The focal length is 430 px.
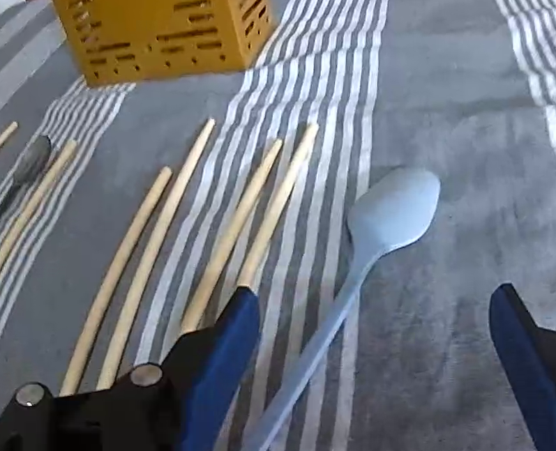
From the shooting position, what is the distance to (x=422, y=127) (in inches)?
8.03

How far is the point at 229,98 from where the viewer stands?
261 millimetres

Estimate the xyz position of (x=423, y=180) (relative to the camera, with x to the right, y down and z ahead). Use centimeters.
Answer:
(6.4, -1.9, 18.0)

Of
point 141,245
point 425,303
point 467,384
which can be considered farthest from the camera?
point 141,245

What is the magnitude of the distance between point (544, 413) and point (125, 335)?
156mm

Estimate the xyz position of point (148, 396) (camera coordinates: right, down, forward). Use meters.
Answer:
(-0.026, 0.033, 0.076)

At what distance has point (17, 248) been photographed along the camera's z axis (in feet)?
0.735

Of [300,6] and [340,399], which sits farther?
[300,6]

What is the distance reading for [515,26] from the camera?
24.6 centimetres

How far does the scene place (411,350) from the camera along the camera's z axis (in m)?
0.140

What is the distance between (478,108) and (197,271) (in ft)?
0.534

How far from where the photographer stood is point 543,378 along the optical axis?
0.069 meters

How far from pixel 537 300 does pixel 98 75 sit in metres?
0.337

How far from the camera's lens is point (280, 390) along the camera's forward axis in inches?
5.67

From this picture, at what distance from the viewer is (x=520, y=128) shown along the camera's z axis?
184 millimetres

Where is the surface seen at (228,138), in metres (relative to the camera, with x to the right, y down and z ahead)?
(-0.028, -0.048, 0.236)

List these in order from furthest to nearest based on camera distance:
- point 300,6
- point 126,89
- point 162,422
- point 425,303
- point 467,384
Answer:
point 300,6 → point 126,89 → point 425,303 → point 467,384 → point 162,422

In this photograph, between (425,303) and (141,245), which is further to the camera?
(141,245)

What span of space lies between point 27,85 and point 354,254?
14.87 inches

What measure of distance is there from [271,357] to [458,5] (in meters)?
0.290

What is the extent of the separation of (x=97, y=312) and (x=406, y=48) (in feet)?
0.774

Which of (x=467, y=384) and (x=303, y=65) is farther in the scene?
(x=303, y=65)

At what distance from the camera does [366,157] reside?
0.662ft
